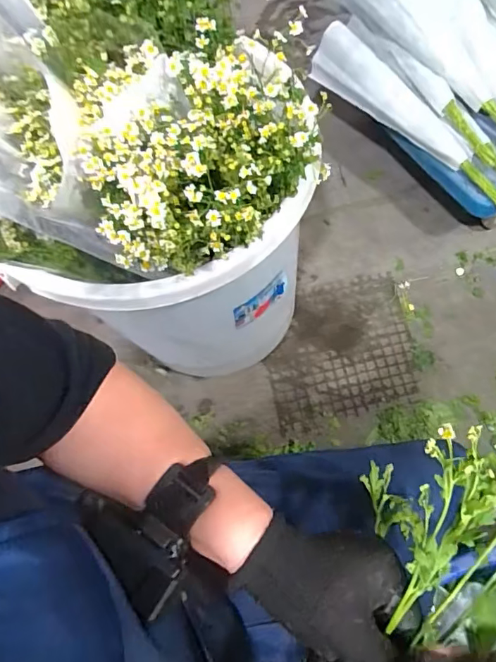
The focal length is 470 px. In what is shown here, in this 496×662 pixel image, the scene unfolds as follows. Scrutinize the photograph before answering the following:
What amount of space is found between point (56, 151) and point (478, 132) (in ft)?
3.154

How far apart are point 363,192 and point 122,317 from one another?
2.938ft

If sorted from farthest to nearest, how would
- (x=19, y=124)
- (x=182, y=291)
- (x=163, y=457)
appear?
(x=182, y=291)
(x=19, y=124)
(x=163, y=457)

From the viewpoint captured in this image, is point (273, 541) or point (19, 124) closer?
point (273, 541)

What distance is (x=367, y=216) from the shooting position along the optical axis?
1.294m

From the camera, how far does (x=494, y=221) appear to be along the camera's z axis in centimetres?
121.1

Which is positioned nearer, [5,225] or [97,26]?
[5,225]

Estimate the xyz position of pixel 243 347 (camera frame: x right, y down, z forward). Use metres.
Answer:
(0.003, 0.036, 1.003)

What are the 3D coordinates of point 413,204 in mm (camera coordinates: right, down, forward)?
(484, -362, 1282)

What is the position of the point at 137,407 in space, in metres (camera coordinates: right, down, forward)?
(-0.070, 0.052, 0.337)

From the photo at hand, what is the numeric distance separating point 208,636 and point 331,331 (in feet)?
2.953

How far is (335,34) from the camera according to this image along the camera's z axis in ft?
3.825

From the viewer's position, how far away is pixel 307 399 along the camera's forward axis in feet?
3.722

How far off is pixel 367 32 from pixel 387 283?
2.044 feet

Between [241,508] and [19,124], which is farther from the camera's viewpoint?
[19,124]

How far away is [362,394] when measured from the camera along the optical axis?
3.646ft

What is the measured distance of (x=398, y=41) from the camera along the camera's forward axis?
1106 millimetres

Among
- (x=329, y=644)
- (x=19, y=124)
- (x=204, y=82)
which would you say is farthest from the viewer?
(x=19, y=124)

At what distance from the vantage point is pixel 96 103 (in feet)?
1.760

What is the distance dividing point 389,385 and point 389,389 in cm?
1.1

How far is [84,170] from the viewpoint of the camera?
48.3 centimetres

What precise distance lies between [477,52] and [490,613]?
1273 mm

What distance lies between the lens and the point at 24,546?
0.703 ft
